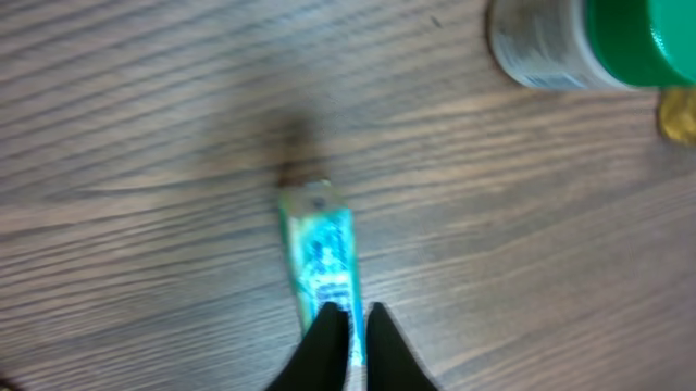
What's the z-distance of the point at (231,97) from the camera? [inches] Estimated at 6.4 inches.
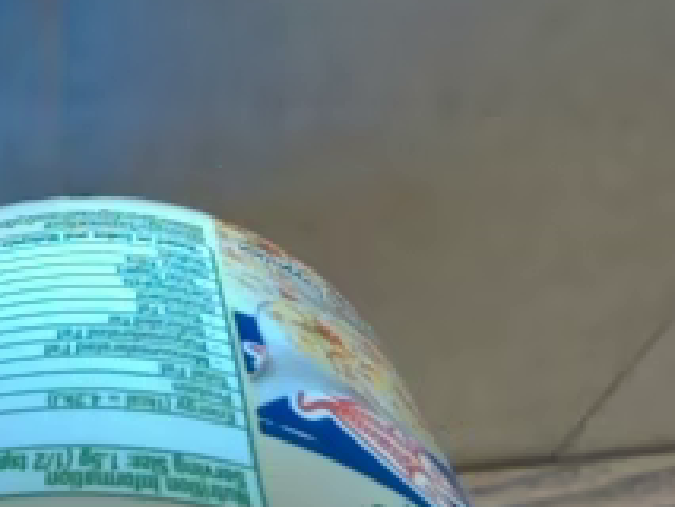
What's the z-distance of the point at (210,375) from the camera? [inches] Estimated at 2.9 inches.
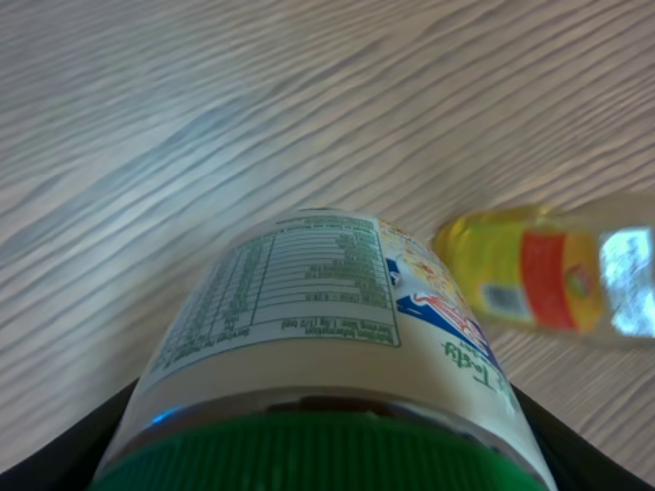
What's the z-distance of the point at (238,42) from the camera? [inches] Estimated at 9.4 inches.
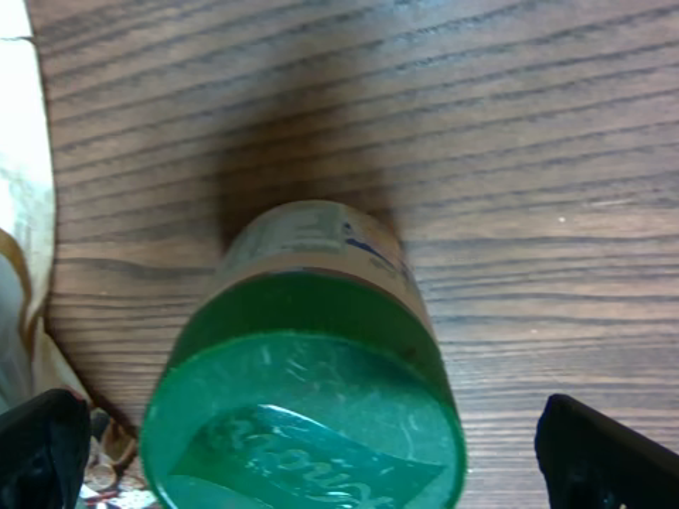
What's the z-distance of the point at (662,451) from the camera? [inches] Estimated at 2.9 inches.
